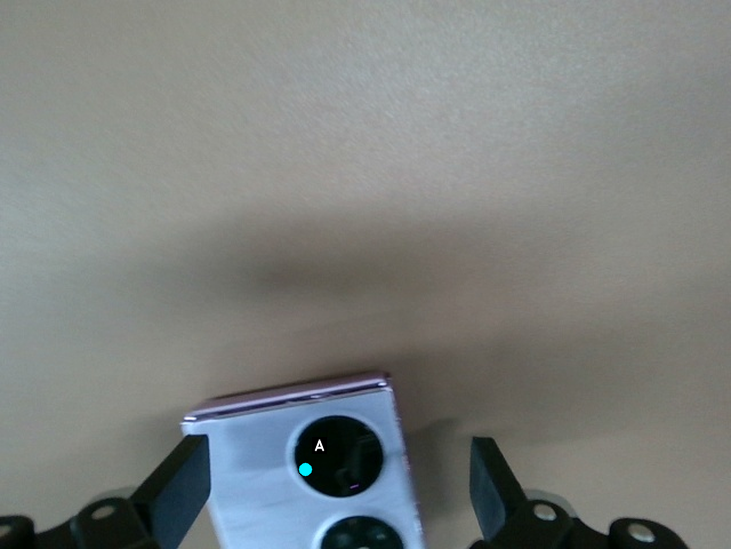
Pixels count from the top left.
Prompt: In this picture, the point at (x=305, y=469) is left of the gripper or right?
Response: Going by the photo, left.

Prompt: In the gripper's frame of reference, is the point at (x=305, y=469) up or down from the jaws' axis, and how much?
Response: A correction of 0.2 cm down.

